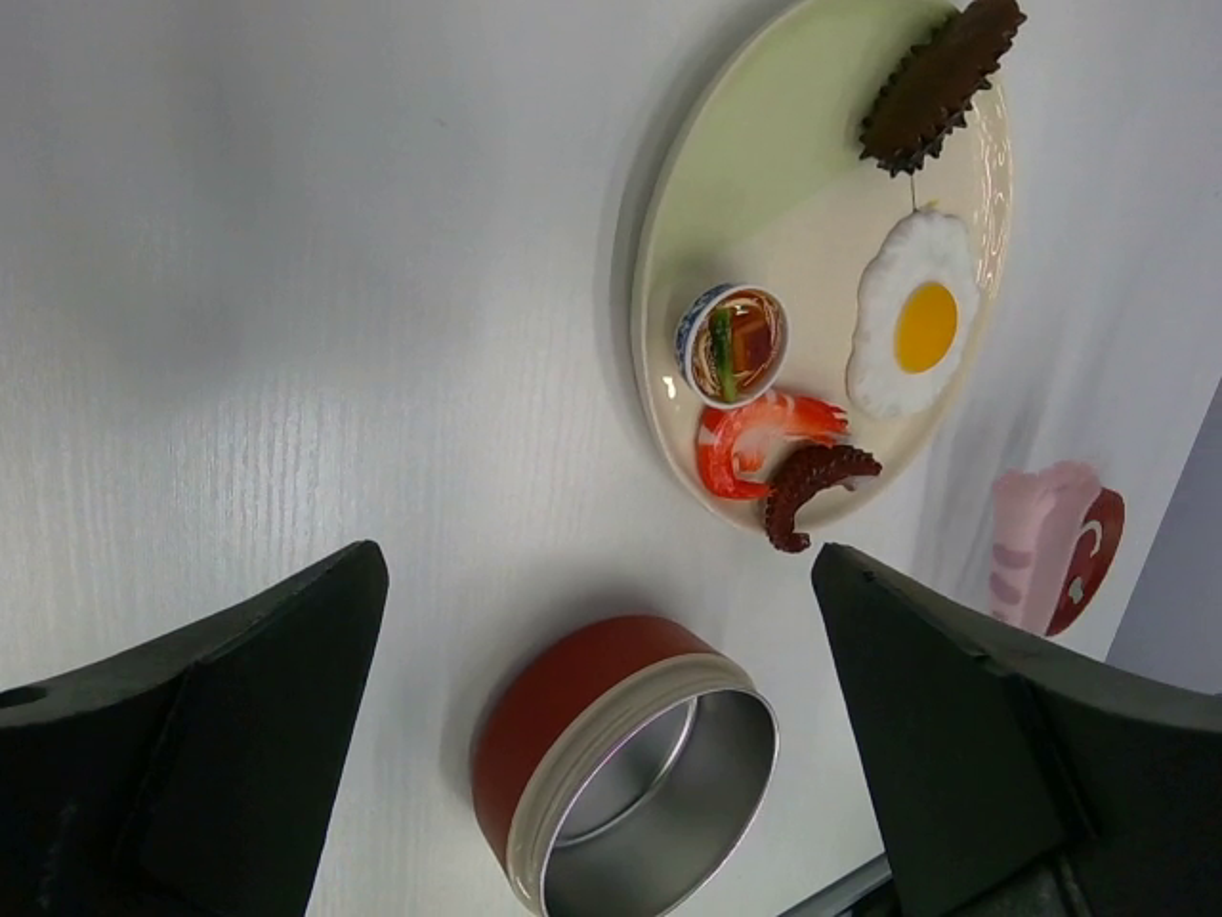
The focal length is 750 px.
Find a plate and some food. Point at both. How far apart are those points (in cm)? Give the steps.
Plate: at (764, 172), depth ~ 25.4 cm
Food: at (917, 325), depth ~ 31.8 cm
Offset across the image ~ 8.8 cm
Depth offset = 31.8 - 25.4 = 6.4 cm
Total distance = sqrt(offset across the image**2 + depth offset**2) = sqrt(8.8**2 + 6.4**2) = 10.9 cm
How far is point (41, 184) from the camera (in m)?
0.153
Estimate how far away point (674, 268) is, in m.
0.246
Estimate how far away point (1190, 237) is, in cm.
48.4
